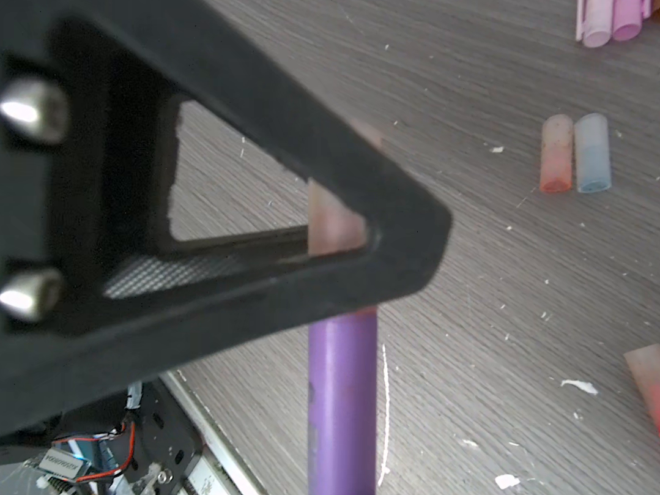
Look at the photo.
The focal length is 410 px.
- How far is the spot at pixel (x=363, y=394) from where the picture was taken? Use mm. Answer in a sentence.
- The camera depth at the spot at pixel (x=363, y=394) is 79 mm.
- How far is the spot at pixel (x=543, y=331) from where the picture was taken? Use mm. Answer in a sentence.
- The camera depth at the spot at pixel (x=543, y=331) is 217 mm.
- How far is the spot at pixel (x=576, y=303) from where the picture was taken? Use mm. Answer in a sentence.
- The camera depth at the spot at pixel (x=576, y=303) is 213 mm.
